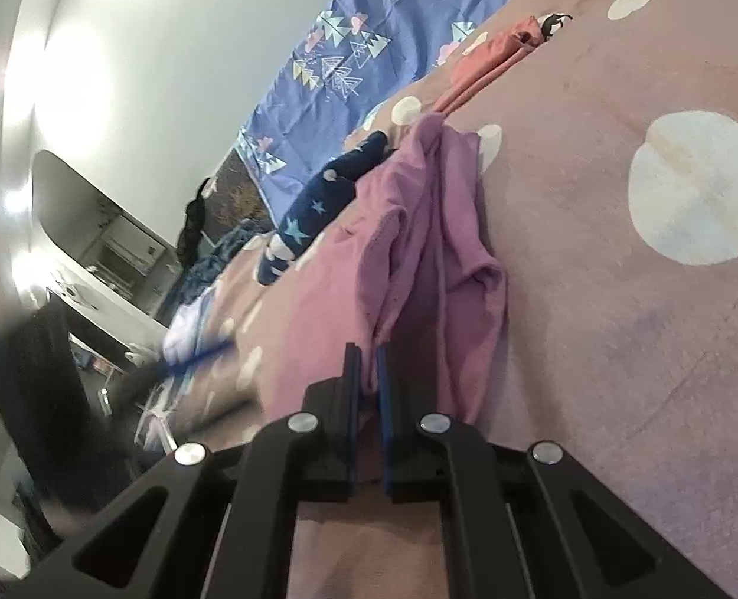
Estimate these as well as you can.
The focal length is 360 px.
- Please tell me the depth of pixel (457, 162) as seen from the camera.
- It's roughly 23.4 centimetres from the lens.
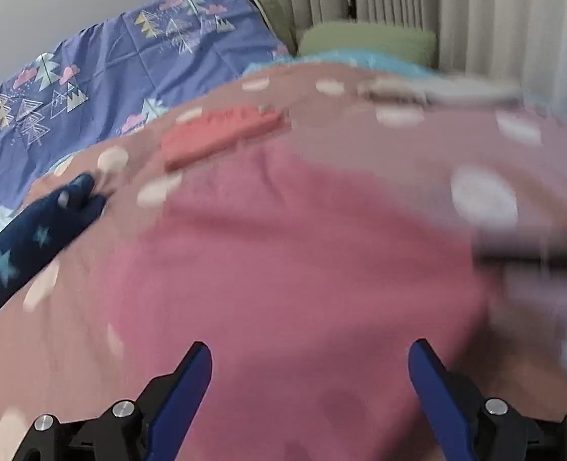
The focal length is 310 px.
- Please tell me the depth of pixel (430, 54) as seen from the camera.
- It's roughly 81.1 centimetres from the lens.
